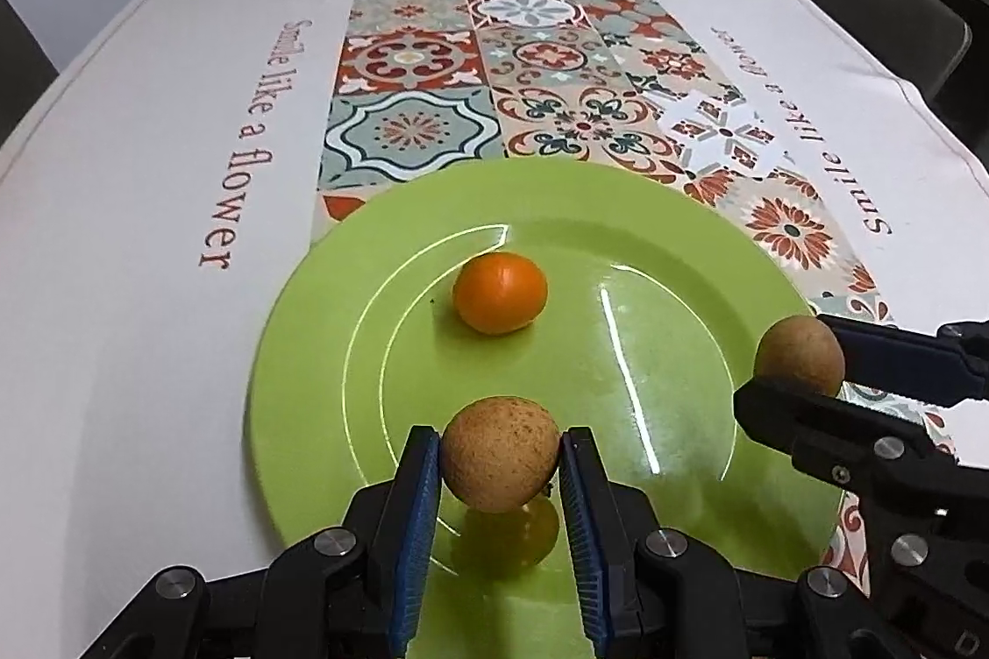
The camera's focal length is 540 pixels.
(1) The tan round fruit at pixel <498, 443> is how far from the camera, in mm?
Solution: 110 mm
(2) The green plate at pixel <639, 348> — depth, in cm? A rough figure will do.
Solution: 21 cm
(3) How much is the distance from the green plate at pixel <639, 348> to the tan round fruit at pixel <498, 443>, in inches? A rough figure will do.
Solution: 4 in
